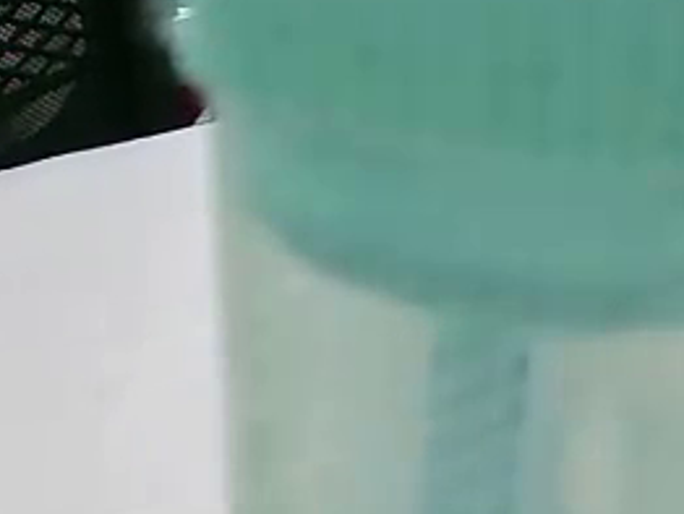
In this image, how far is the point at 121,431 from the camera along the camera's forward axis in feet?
1.132

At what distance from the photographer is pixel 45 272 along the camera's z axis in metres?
0.416

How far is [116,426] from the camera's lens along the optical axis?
1.139ft

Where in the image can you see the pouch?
(526,366)

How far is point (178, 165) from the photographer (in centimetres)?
48.0

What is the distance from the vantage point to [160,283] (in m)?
0.411

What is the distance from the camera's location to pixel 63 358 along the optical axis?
37.5 centimetres

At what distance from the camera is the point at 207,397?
358mm
